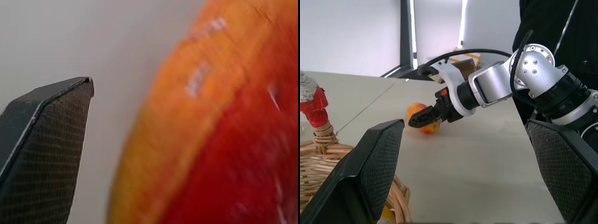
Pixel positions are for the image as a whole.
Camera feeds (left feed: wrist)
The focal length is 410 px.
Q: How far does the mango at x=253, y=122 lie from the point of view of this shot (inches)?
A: It's about 3.0 inches away.
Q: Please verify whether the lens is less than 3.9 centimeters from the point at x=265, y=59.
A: No.
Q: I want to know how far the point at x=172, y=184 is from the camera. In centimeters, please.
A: Roughly 7.6 centimeters.
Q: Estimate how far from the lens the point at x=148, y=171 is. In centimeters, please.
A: About 8.0 centimeters.
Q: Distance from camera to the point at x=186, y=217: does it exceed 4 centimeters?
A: Yes.
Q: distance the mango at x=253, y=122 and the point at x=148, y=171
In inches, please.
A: About 0.9 inches, straight-line.
